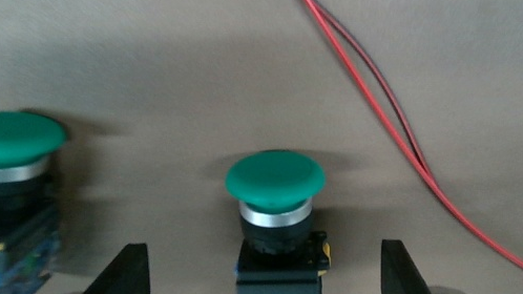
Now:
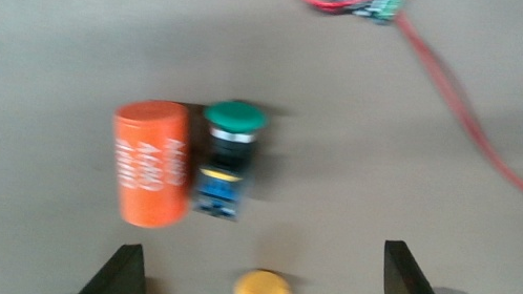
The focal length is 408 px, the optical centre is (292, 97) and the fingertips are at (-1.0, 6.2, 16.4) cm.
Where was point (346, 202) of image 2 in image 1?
[216, 273]
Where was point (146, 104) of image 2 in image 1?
out of view
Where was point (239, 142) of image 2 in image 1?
[12, 181]
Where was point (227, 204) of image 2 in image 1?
out of view
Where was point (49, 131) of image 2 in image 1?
out of view
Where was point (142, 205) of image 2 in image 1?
out of view
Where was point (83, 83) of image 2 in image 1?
out of view
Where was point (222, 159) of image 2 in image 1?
out of view
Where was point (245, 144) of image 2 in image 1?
[20, 184]
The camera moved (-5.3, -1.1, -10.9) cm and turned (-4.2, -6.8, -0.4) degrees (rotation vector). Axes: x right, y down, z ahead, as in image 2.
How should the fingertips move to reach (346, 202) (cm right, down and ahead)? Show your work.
Match in image 1: (216, 273)
Lens distortion: small
Corrected for the turn = (216, 273) rotated by (4.2, 6.8, 0.4) degrees = (266, 236)
Disparity in x = 266 - 346 = -80 px
Pixels from centre = 266 - 292 = -26 px
Depth = (focal length * move right - pixels from centre * move ahead) / disparity = (408 * (-5.3) - (-26) * (-10.9)) / (-80) = (-2162.4 - 283.4) / (-80) = -2445.8 / (-80) = 30.6 cm
Right of the camera = (x - centre x) * depth / focal length = (346 - 292) * 30.6 / 408 = 4.0 cm
Down from the camera = (y - centre y) * depth / focal length = (202 - 97) * 30.6 / 408 = 7.9 cm
Offset = (right, down, depth) - fingertips = (4.0, 7.9, 30.6) - (-1.0, 6.2, 16.4) = (5.0, 1.7, 14.2) cm
Between the fingers? no
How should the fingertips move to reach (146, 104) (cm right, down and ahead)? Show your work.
Match in image 1: out of view, so can't triangulate
Depth by eye: about 29.4 cm
Right of the camera = (x - centre x) * depth / focal length = (146 - 292) * 29.4 / 408 = -10.5 cm
Down from the camera = (y - centre y) * depth / focal length = (104 - 97) * 29.4 / 408 = 0.5 cm
Offset = (right, down, depth) - fingertips = (-10.5, 0.5, 29.4) - (-1.0, 6.2, 16.4) = (-9.5, -5.7, 13.0) cm
Between the fingers? no
